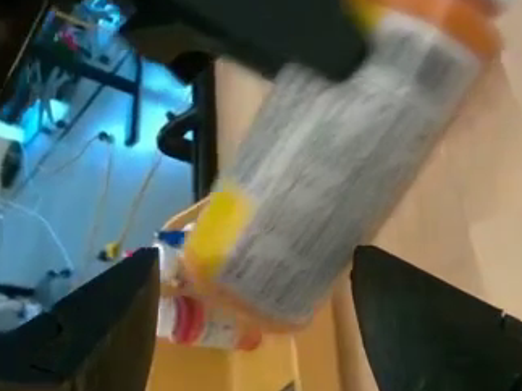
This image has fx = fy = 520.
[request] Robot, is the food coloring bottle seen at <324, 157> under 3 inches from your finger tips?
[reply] yes
